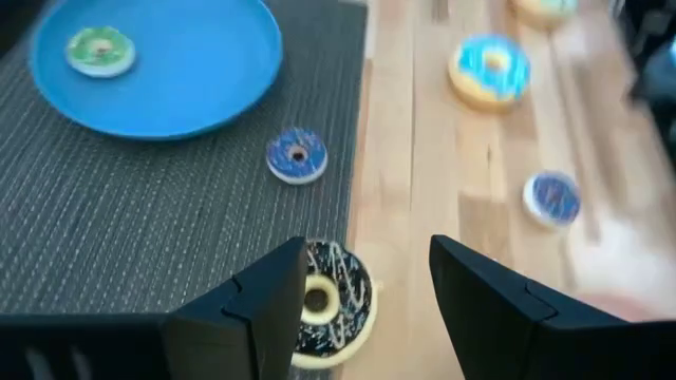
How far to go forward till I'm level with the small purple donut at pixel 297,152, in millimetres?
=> 185 mm
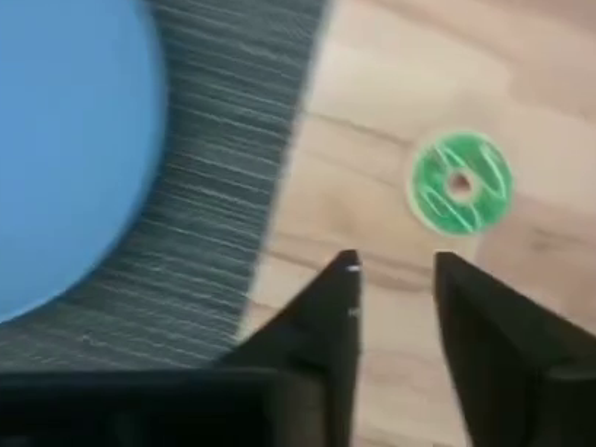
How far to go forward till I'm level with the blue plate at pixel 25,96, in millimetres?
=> 117 mm
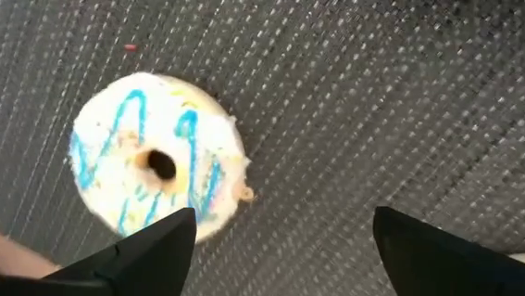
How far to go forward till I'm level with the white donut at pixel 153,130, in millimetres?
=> 28 mm
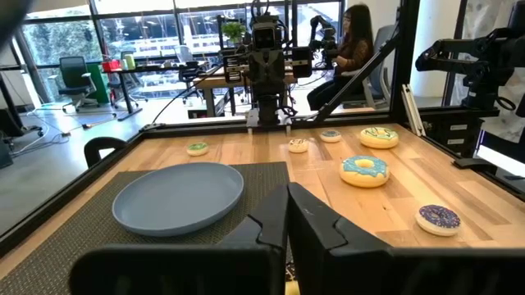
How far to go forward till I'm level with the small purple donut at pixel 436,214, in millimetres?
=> 200 mm
